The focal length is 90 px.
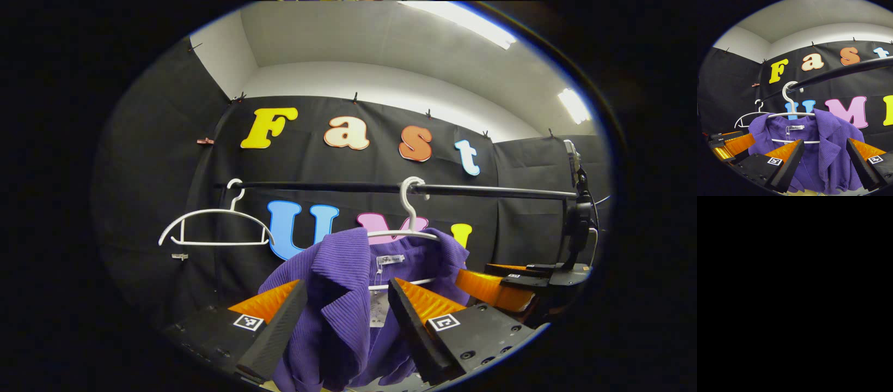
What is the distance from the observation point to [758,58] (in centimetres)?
160.4

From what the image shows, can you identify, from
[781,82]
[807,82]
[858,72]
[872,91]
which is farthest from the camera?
[781,82]

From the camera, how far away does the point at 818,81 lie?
6.31 inches

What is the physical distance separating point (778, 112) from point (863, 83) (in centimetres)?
84.5

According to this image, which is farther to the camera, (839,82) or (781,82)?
(781,82)

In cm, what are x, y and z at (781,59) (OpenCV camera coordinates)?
(-21.0, -53.5, 101.2)

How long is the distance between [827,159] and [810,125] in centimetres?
12.6

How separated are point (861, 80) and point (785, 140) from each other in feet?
2.23

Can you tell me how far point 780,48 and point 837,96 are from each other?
1.85 metres

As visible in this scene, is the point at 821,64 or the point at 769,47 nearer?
the point at 821,64

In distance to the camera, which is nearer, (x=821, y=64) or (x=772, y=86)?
(x=821, y=64)

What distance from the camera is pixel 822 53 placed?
74.4 centimetres

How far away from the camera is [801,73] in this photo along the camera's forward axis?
80.5 centimetres

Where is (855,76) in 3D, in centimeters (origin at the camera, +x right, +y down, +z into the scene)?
(46.2, -20.8, 54.6)

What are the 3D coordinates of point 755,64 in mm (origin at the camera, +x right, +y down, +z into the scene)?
(-649, -559, 1153)

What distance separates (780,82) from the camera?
920 mm

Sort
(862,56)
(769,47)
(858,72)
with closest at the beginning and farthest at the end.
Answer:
(858,72) → (862,56) → (769,47)

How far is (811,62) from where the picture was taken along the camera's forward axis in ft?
2.56

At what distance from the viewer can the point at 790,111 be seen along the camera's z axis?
804mm

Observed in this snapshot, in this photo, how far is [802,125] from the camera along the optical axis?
0.26 meters

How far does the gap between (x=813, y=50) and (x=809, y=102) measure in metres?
0.64

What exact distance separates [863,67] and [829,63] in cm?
69.2

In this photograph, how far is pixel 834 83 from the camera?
0.63 m
